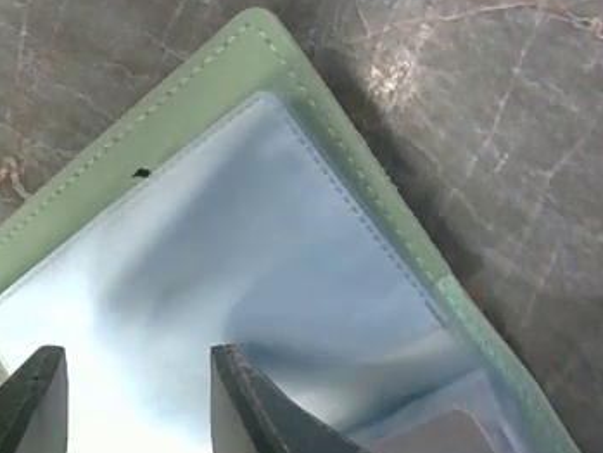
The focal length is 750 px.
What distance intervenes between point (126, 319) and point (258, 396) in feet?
0.187

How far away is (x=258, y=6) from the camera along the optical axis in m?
0.159

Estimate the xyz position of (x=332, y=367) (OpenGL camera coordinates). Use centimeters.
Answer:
(0.5, -2.7, -14.7)

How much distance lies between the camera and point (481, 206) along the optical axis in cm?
14.6

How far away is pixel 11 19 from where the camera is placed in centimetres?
18.0

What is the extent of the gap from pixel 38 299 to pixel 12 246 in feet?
0.055

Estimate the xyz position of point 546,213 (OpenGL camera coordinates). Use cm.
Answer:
(4.2, 0.2, -14.3)

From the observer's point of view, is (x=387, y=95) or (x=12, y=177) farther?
(x=12, y=177)

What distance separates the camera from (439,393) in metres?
0.142

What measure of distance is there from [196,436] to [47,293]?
0.152ft

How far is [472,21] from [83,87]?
8.6cm

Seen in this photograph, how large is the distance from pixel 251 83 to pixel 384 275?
0.153ft

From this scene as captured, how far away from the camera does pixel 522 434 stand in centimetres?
13.8

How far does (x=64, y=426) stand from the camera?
0.418 feet

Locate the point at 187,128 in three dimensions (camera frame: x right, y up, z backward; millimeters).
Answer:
(-24, 20, -155)

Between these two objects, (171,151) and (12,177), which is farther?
(12,177)

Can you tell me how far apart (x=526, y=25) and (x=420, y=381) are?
0.065 m

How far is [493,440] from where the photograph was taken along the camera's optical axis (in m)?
0.135

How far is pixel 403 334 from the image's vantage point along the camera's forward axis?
14.3 centimetres

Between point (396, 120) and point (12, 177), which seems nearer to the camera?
point (396, 120)

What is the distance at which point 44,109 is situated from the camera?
0.178 meters
